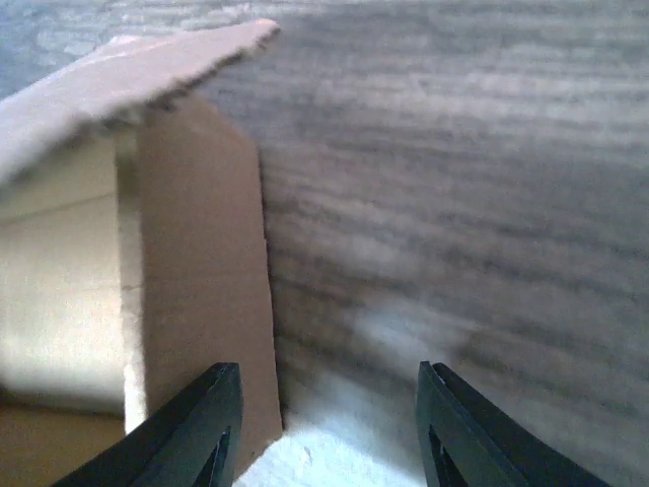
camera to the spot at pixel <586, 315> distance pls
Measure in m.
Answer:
0.09
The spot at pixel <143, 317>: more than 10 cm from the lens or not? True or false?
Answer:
false
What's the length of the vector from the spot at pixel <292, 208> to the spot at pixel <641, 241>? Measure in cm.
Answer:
9
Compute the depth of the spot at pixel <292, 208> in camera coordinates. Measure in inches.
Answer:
5
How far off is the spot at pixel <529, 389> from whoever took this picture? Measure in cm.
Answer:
9
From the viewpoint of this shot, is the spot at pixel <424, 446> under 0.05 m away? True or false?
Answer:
false
